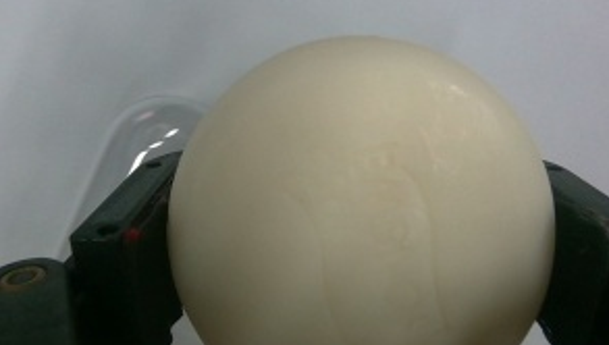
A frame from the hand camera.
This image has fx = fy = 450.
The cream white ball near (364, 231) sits 70 mm from the camera.
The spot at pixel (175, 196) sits 80 mm from the camera.
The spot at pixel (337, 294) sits 71 mm from the camera.
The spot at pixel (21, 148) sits 165 mm from the camera.
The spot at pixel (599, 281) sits 69 mm from the camera.
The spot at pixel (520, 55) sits 158 mm from the camera.
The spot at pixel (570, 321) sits 75 mm from the camera.
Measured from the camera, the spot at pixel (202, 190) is 76 mm away.
